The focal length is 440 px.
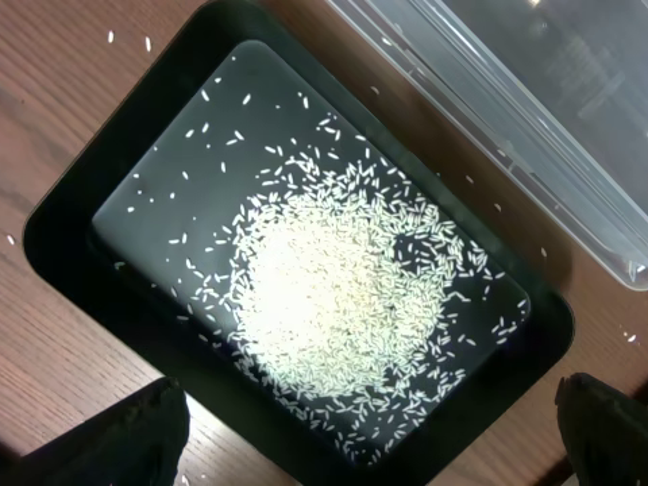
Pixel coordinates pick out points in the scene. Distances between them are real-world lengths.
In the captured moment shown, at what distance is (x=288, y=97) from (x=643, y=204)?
0.753ft

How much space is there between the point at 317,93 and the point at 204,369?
184 millimetres

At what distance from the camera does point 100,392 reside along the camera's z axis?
309 mm

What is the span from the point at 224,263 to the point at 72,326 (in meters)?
0.112

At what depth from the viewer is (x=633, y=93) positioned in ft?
0.796

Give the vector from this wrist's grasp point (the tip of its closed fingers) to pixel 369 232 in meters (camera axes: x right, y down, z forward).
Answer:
(0.020, -0.040, 0.176)

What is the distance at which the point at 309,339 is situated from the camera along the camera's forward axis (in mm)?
286

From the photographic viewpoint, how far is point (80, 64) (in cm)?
27.1

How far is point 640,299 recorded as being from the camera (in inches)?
10.53

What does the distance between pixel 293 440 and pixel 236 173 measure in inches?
6.92

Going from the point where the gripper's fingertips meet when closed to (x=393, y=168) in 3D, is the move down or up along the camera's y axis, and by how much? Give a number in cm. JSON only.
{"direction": "up", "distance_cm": 7.9}

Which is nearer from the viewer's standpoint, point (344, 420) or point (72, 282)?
point (72, 282)

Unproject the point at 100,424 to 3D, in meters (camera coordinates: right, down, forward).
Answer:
(-0.036, 0.029, 0.074)

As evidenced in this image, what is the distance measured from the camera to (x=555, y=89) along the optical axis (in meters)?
0.246

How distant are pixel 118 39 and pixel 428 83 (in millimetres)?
182

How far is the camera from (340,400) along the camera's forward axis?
0.292m

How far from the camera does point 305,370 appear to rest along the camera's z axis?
0.290m

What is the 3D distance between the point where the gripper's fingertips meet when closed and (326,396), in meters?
0.209

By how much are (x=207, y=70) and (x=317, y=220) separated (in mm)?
107

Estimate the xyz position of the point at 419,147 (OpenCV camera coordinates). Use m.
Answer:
(0.058, -0.058, 0.262)

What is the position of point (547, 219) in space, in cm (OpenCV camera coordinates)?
(14.1, -1.5, 26.3)

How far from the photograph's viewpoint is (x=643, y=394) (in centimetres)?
27.8

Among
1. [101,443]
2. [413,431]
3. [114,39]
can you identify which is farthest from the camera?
[413,431]

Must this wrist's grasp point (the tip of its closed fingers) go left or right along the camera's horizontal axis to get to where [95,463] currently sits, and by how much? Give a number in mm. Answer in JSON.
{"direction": "left", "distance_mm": 43}

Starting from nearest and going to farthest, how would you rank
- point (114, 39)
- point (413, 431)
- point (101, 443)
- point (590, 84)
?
point (101, 443) < point (590, 84) < point (114, 39) < point (413, 431)

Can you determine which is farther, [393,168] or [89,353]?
[89,353]

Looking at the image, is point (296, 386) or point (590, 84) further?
point (296, 386)
